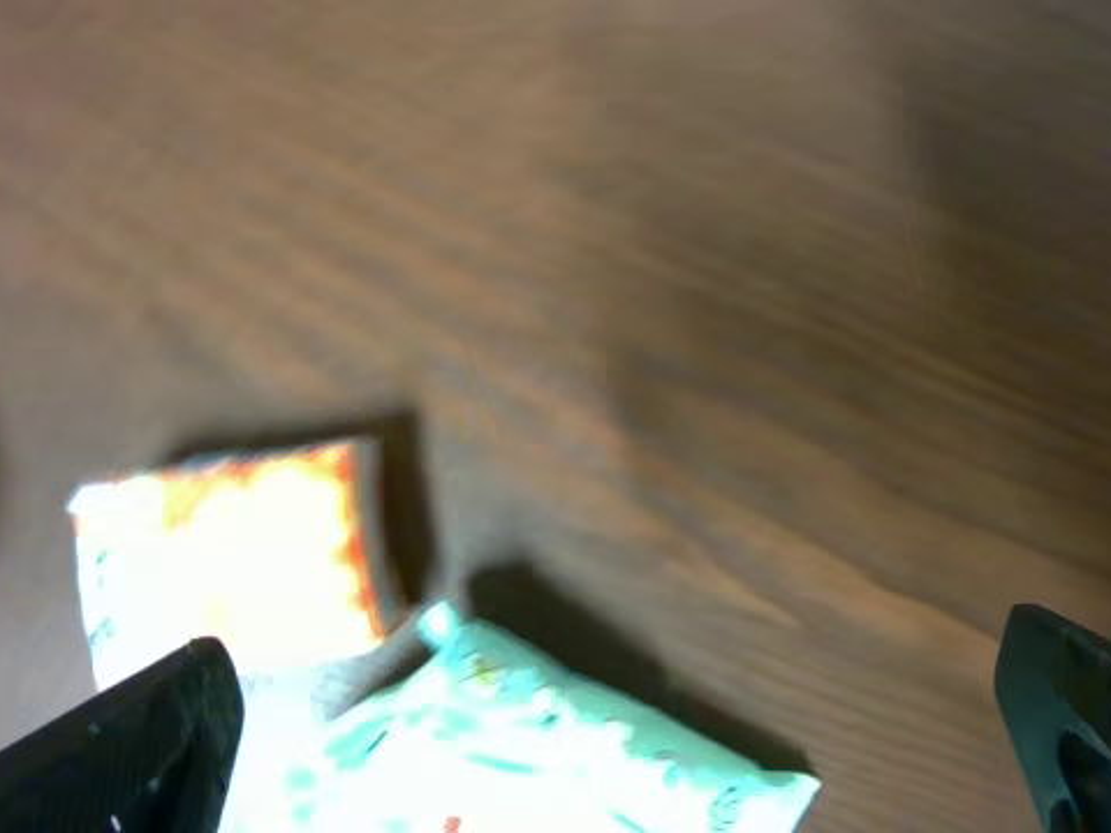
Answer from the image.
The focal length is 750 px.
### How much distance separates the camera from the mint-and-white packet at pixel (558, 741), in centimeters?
18.6 cm

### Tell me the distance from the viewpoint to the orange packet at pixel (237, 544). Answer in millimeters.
182 mm

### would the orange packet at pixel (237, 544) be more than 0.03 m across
Yes

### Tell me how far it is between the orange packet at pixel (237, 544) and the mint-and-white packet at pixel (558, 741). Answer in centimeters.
9.2 cm

